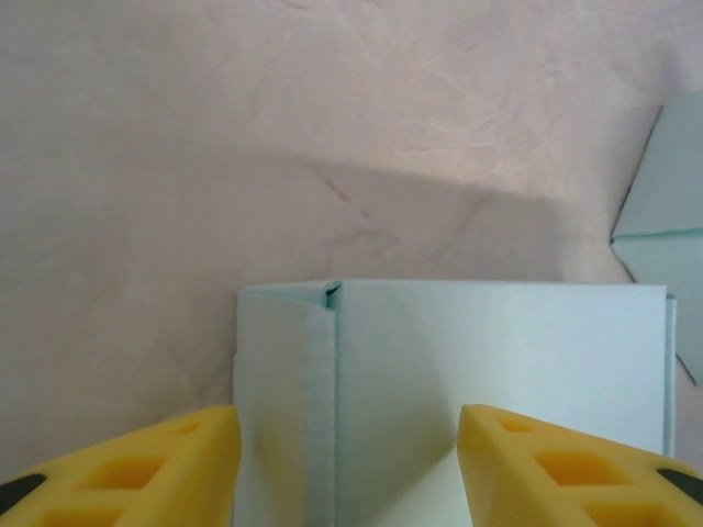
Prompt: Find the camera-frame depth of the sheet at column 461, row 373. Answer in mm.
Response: 97 mm

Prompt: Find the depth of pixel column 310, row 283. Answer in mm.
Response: 89 mm

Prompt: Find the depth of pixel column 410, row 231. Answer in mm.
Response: 142 mm

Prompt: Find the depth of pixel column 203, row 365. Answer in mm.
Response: 105 mm

